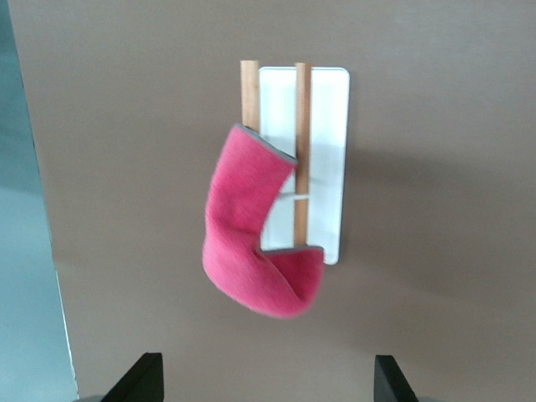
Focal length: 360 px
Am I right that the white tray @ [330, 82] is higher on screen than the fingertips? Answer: yes
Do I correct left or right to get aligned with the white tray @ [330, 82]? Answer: right
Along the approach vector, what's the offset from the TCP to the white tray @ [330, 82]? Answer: 9.9 in
